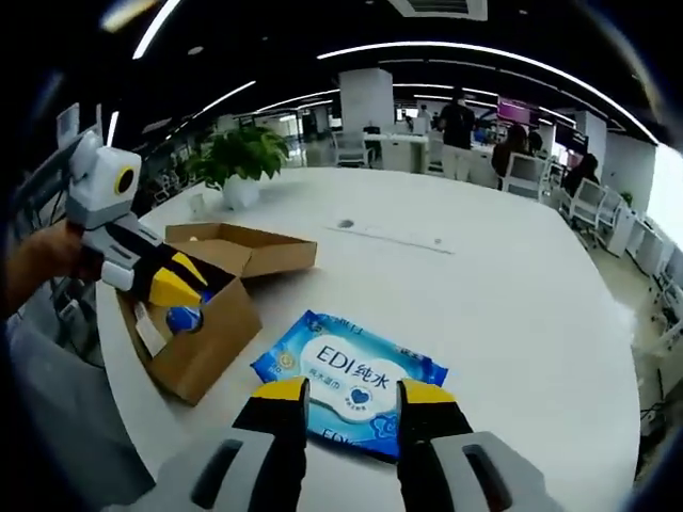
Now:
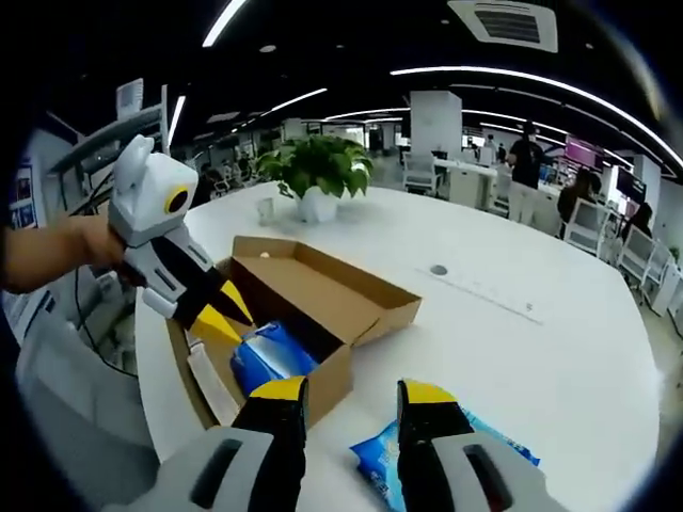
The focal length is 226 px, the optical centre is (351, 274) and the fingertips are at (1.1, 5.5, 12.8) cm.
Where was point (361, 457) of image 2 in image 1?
[256, 370]
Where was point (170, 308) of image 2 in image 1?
[128, 277]
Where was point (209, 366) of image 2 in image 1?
[151, 325]
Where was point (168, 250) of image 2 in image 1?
[120, 232]
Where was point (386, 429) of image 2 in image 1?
[277, 344]
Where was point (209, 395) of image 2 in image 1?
[150, 344]
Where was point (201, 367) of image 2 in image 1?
[145, 328]
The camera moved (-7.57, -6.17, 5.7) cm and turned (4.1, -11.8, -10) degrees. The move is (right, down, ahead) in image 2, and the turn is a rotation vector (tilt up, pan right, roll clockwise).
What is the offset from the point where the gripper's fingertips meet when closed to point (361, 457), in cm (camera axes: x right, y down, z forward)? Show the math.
Same point in image 1: (256, 370)
Lens distortion: too large to triangulate
Estimated depth ~ 14.5 cm
Right of the camera ~ 0.8 cm
Down from the camera ~ 15.5 cm
From the fingertips = (right, down, depth) - fingertips = (0.8, 15.5, 14.5) - (1.1, 5.5, 12.8) = (-0.3, 10.0, 1.7) cm
Between the fingers? no
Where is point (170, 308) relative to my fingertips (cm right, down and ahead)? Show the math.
Same point in image 1: (128, 277)
Lens distortion: too large to triangulate
Estimated depth ~ 13.4 cm
Right of the camera ~ -14.2 cm
Down from the camera ~ 2.7 cm
From the fingertips = (right, down, depth) - fingertips = (-14.2, 2.7, 13.4) - (1.1, 5.5, 12.8) = (-15.3, -2.8, 0.6) cm
Between the fingers? no
